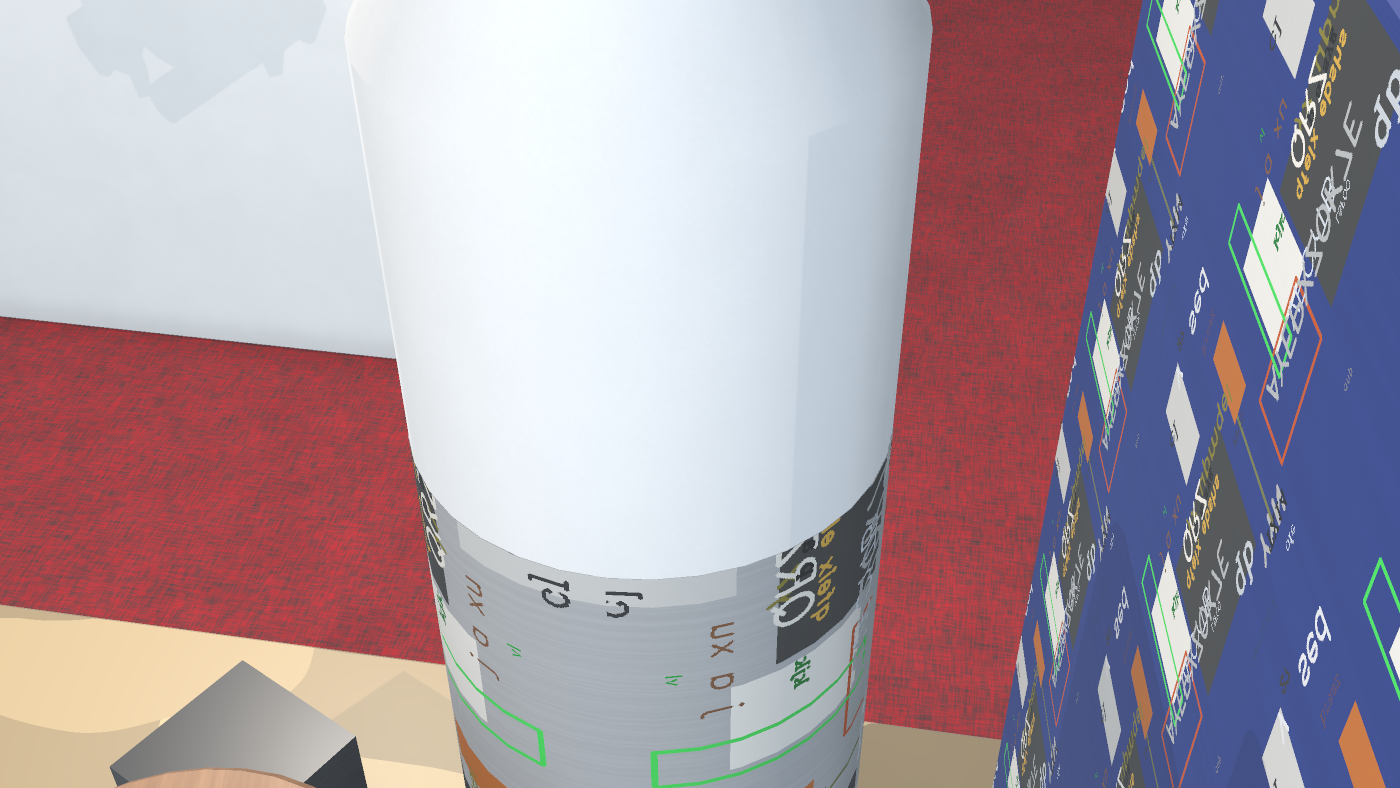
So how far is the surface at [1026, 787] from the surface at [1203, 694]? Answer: 12.8 cm
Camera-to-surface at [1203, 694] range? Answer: 18.7 cm
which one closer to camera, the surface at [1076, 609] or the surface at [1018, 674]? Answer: the surface at [1076, 609]
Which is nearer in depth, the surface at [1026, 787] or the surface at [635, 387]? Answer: the surface at [635, 387]
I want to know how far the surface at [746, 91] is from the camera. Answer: 20.0 cm
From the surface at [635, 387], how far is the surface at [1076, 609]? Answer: 9.3 cm
